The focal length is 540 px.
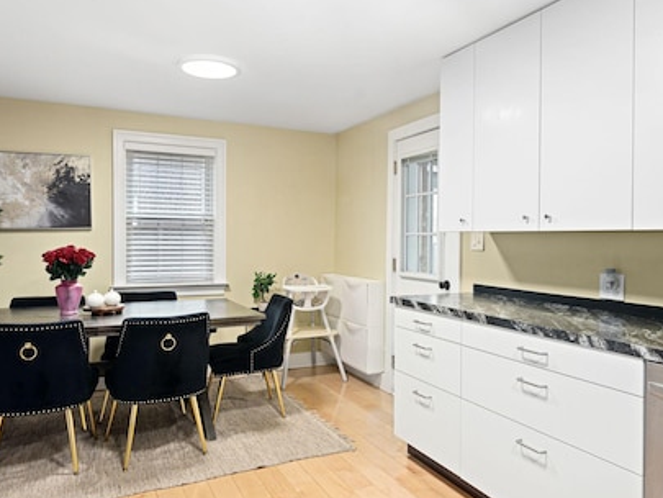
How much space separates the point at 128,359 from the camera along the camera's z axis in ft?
9.50

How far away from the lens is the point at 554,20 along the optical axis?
8.06ft

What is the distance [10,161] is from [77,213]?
0.60m

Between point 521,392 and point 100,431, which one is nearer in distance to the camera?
point 521,392

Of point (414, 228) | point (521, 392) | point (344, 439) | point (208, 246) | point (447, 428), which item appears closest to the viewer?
point (521, 392)

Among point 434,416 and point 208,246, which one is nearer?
point 434,416

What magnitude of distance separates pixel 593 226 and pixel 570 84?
25.0 inches

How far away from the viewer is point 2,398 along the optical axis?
8.84 feet

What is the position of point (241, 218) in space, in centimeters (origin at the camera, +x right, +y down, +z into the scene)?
(-84, -28, 515)

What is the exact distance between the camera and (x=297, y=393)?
172 inches

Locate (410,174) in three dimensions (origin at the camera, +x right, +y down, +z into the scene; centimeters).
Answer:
(64, -59, 431)

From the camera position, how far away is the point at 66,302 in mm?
3428

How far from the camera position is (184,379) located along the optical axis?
3.02 meters

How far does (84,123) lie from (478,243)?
3336 mm

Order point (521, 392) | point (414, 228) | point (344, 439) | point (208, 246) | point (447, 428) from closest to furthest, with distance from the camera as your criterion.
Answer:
point (521, 392), point (447, 428), point (344, 439), point (414, 228), point (208, 246)

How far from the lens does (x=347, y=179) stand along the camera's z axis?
17.3ft

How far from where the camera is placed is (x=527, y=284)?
3.02 meters

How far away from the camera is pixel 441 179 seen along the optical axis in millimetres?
3199

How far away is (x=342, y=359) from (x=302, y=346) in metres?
0.59

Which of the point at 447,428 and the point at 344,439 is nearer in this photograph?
the point at 447,428

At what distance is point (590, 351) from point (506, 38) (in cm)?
166

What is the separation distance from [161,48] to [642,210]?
2.69 m

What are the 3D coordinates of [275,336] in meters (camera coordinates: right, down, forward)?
(-0.38, 0.60, 3.65)
